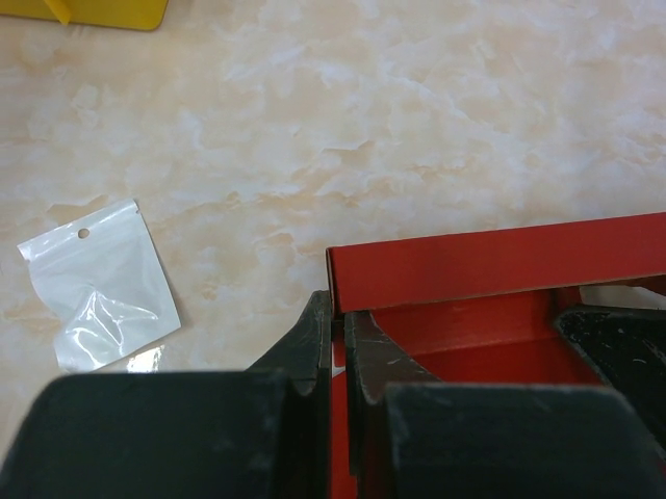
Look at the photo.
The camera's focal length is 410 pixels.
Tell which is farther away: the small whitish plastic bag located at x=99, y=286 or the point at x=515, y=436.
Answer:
the small whitish plastic bag located at x=99, y=286
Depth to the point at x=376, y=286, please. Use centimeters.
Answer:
12.2 centimeters
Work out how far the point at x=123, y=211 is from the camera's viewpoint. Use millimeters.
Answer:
214 millimeters
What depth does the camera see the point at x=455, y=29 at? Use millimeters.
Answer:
251 millimeters
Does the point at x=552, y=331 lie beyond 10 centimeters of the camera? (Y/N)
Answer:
Y
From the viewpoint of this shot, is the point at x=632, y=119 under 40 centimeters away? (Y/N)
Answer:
Y
